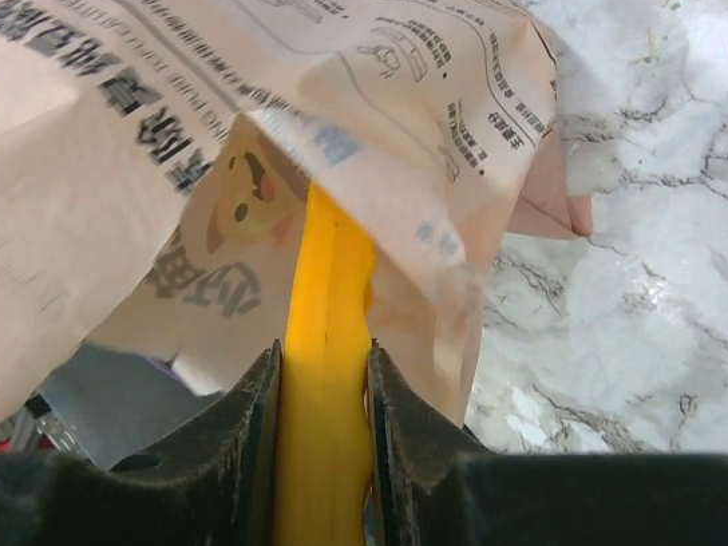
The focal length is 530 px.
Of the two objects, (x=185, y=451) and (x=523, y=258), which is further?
(x=523, y=258)

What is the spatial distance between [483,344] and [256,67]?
23.8 centimetres

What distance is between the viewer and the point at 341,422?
11.5cm

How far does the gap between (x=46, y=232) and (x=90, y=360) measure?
567mm

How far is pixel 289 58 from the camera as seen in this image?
6.09 inches

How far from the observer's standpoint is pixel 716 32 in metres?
0.225

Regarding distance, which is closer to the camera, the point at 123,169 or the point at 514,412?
the point at 123,169

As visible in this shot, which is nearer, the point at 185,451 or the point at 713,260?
the point at 185,451

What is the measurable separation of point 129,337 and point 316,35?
0.356 feet

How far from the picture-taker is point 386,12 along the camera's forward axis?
0.598 feet

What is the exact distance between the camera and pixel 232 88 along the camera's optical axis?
0.456 ft

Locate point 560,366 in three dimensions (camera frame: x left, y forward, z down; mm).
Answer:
(-116, 311, 55)

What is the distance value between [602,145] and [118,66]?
8.71 inches

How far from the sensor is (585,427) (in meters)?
0.315

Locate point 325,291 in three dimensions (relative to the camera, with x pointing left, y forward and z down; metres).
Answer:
(0.010, 0.135, 0.005)

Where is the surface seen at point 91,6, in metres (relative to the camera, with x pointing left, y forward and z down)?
(0.072, 0.138, -0.071)

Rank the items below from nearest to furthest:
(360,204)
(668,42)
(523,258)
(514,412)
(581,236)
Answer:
(360,204) < (668,42) < (581,236) < (523,258) < (514,412)

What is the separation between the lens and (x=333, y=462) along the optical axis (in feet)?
0.358

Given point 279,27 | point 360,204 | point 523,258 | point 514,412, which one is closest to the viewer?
point 360,204

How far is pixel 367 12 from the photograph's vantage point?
18.0 centimetres

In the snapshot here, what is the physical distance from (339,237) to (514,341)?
207 mm

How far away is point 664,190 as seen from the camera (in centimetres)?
25.3

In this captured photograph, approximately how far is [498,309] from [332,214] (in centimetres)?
19.4
